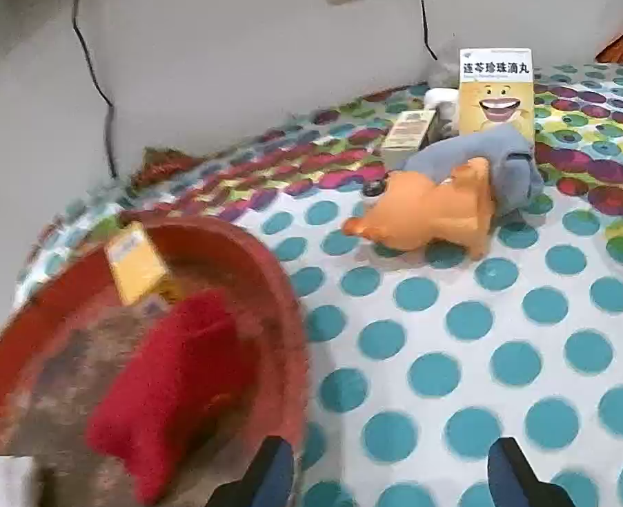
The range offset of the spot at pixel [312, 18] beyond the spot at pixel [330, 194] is 0.07 meters.
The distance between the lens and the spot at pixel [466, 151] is 0.23 meters.
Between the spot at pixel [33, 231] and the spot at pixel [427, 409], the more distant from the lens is the spot at pixel [33, 231].
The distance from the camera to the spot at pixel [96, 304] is 0.32 meters.
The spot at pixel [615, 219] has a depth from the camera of 0.21 meters.
